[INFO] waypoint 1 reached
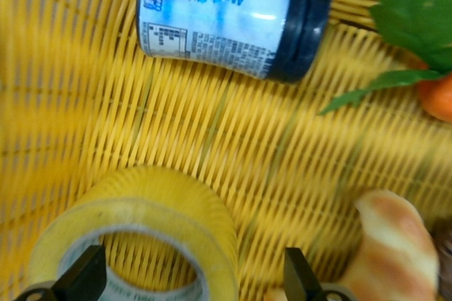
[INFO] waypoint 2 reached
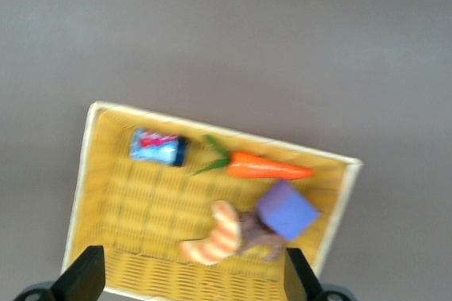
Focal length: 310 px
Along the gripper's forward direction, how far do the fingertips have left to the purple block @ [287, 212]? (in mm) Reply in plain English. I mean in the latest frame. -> 283 millimeters forward.
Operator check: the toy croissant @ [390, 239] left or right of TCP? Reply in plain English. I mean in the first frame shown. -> Right, I think.
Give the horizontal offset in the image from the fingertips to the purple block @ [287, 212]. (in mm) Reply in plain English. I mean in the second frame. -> 117 millimeters to the right to line up with the purple block @ [287, 212].
